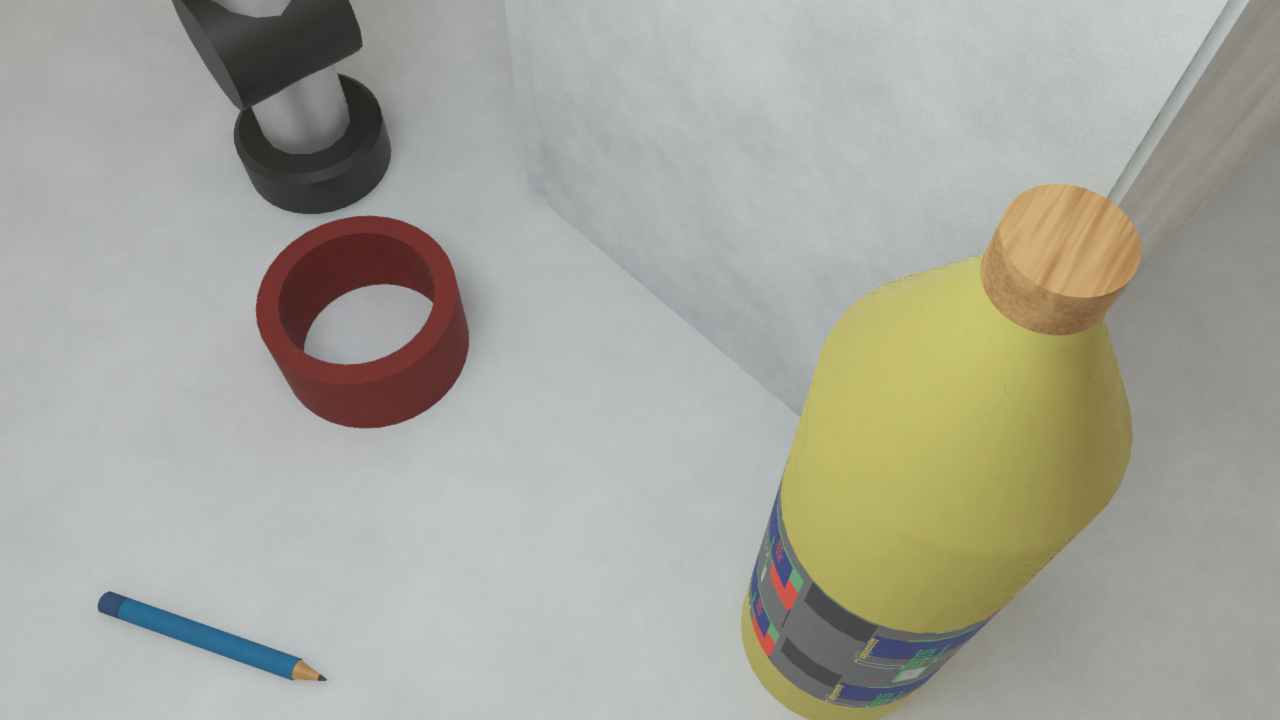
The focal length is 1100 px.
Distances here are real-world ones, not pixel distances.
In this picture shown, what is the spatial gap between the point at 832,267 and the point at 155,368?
356 millimetres

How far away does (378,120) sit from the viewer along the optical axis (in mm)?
614

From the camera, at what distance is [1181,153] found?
359 millimetres

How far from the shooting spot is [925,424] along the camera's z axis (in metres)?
0.274

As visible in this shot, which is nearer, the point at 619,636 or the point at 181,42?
the point at 619,636

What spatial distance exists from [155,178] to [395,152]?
0.137 m

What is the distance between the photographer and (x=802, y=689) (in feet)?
1.498

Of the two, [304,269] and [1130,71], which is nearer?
[1130,71]

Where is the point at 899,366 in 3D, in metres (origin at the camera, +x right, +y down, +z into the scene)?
(0.066, 0.002, 0.278)

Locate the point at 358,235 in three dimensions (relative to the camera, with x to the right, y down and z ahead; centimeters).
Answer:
(-14.3, -6.3, 56.0)

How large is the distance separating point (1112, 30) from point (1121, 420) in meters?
0.100

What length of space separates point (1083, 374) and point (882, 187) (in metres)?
0.149

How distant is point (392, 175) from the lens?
0.637 m

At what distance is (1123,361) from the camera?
581 millimetres

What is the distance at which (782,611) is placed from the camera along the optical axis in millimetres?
412

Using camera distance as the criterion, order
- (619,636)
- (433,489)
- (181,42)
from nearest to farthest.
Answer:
(619,636), (433,489), (181,42)

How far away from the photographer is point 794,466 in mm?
345
